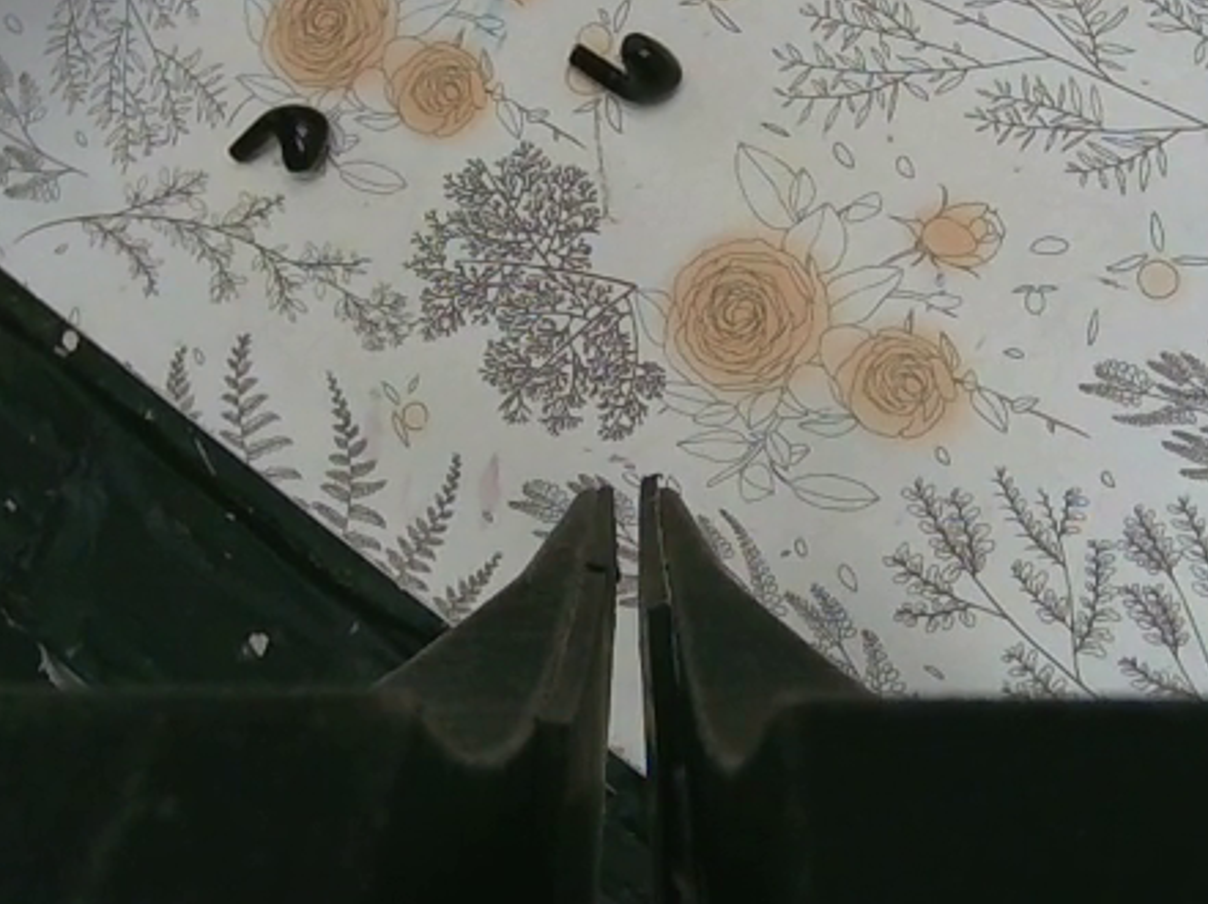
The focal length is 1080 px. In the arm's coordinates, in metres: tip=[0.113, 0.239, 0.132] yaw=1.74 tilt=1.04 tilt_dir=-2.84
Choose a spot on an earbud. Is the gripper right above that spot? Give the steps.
Earbud: pixel (297, 130)
Where the gripper would land: (740, 525)
Gap right in the picture ≈ -0.117 m
Gap up in the picture ≈ 0.106 m
Picture right, in the arm's axes = (cos(yaw), sin(yaw)) = (cos(1.74), sin(1.74)) = (-0.168, 0.986)
Picture up, in the arm's axes = (-sin(yaw), cos(yaw)) = (-0.986, -0.168)
Move = gap right · picture right + gap up · picture up = -0.117 · (-0.168, 0.986) + 0.106 · (-0.986, -0.168) = (-0.085, -0.133) m
Target = tip + move = (0.113, 0.239) + (-0.085, -0.133) = (0.028, 0.106) m
Length of the move = √((-0.085)² + (-0.133)²) = 0.158 m
Lined up (within 0.02 m)? 0.158 ≥ 0.02, so no
